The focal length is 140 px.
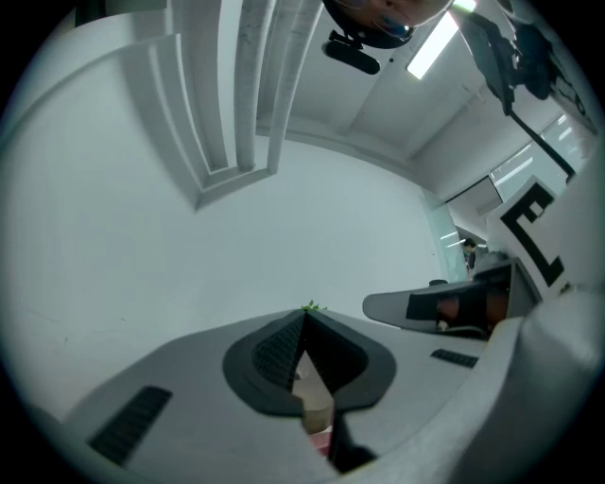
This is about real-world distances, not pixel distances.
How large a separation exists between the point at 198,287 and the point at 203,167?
767 millimetres

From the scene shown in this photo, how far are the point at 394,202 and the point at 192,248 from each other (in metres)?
1.839

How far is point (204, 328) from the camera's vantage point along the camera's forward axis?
57.9cm

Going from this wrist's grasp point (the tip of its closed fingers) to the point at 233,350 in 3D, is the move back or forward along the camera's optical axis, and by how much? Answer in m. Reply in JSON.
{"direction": "back", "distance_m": 0.059}

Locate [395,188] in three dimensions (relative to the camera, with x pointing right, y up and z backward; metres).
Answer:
(1.127, 0.622, -1.525)

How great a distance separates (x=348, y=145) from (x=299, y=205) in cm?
172.0

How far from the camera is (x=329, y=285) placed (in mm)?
852

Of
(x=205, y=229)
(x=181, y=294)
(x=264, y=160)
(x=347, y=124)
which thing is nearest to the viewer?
(x=181, y=294)

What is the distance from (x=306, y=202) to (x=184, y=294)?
0.975 m

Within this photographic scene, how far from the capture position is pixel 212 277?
686 millimetres

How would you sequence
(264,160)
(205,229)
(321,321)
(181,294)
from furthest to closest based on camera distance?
(264,160)
(205,229)
(181,294)
(321,321)

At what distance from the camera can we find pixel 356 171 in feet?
4.612

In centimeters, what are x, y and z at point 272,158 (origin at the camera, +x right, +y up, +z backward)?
(-22.5, 58.7, -94.3)

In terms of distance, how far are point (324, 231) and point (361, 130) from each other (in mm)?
2602

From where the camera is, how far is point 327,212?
106.4 cm

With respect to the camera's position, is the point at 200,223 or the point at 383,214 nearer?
the point at 200,223

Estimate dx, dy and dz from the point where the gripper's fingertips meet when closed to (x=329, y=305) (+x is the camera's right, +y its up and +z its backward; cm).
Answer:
(14.5, -34.7, -69.2)

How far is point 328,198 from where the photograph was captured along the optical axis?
112.3cm

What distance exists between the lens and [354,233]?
41.51 inches

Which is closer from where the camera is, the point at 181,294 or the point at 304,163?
the point at 181,294

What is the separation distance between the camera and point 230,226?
82.2 cm

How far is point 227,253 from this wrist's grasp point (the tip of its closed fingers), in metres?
0.787

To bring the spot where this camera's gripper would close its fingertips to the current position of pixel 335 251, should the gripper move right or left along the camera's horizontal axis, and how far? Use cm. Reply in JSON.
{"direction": "right", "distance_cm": 20.4}

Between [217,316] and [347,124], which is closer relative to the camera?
[217,316]

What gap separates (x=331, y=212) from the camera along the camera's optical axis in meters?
1.075

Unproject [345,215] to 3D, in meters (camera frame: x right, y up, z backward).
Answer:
(0.332, 0.192, -1.102)

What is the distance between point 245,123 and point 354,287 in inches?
48.03
